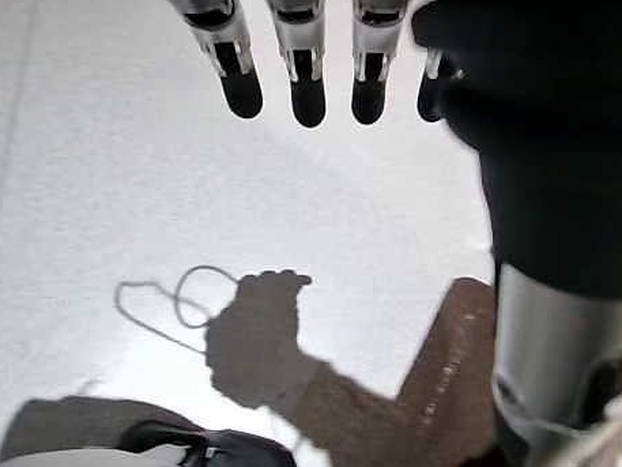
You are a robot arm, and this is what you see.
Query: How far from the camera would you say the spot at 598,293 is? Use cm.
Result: Looks like 6.2 centimetres.
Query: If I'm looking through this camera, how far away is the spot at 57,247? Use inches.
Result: It's about 20.1 inches away.
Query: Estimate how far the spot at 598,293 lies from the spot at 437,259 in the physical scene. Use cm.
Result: Around 55.6 centimetres, point to point.
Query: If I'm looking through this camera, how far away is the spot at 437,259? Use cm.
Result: It's 60.1 centimetres away.
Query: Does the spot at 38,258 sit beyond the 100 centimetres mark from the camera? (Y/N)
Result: N
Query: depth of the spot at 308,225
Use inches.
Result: 22.7 inches from the camera.
